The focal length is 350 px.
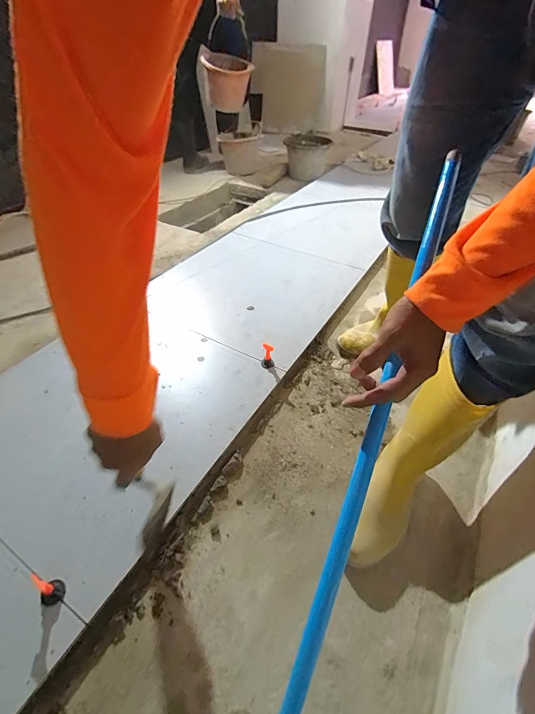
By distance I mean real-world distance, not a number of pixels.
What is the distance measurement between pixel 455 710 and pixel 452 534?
0.266 m

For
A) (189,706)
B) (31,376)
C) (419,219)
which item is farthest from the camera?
(31,376)

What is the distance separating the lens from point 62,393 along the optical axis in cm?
81.3

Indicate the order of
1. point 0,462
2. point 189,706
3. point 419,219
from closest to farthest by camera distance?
point 189,706, point 419,219, point 0,462

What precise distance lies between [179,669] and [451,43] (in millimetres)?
947

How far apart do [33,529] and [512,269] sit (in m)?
0.795

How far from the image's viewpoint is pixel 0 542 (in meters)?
0.592

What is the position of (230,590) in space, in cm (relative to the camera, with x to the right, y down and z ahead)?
(-6.1, 37.8, 56.6)

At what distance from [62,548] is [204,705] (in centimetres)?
31.6

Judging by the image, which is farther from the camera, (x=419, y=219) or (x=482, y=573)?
(x=419, y=219)

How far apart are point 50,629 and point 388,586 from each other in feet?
1.687

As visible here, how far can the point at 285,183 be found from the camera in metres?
2.095

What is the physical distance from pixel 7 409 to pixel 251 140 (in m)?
2.026

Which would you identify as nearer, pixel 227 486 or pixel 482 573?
pixel 482 573

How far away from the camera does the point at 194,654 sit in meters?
0.506

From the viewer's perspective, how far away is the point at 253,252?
1409mm

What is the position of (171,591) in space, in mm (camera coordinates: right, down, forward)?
(-153, 376, 559)

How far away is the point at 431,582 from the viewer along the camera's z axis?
57.6 cm

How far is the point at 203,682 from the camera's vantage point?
1.591 ft

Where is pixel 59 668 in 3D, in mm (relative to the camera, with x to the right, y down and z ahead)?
(-292, 437, 489)

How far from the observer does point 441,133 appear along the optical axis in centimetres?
53.9

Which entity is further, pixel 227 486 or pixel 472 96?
pixel 227 486

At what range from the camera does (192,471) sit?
0.681m
